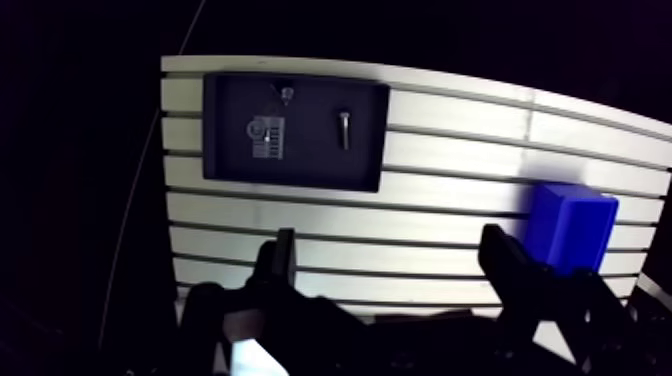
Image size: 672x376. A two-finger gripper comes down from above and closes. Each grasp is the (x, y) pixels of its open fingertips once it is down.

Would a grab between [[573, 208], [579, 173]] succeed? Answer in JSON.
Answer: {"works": true}

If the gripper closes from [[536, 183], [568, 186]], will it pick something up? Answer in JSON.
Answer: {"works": false, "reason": "finger_hits_object"}

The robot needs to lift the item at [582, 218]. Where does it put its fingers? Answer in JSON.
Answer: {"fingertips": [[573, 208], [579, 173]]}

